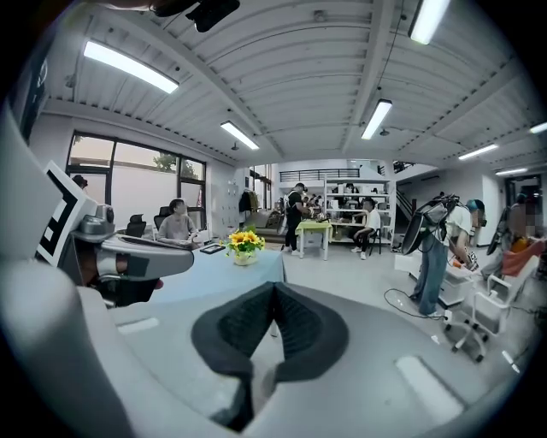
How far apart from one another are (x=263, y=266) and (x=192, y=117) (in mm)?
3016

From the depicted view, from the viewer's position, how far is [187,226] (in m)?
1.858

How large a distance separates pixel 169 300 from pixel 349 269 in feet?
7.943

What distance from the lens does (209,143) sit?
122.70 inches

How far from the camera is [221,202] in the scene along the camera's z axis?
3.599 meters

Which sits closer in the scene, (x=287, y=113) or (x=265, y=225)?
(x=287, y=113)

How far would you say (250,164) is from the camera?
454.9cm

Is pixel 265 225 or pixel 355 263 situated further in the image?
pixel 265 225

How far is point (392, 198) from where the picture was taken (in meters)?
2.780

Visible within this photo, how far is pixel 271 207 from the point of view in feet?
19.062

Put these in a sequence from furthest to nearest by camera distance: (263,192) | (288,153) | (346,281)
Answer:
(263,192) > (288,153) > (346,281)

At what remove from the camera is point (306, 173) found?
5.283 m

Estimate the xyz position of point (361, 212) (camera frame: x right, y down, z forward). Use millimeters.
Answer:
(2341, -153, 3077)

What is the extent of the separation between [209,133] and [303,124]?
2.212 meters

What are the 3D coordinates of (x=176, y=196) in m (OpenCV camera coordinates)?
(-2.598, -0.580, 2.896)

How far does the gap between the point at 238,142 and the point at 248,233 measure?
137.34 inches

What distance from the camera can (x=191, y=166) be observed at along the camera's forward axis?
129.32 inches

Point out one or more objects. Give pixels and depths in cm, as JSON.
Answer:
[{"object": "table", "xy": [230, 269], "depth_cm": 59.5}]
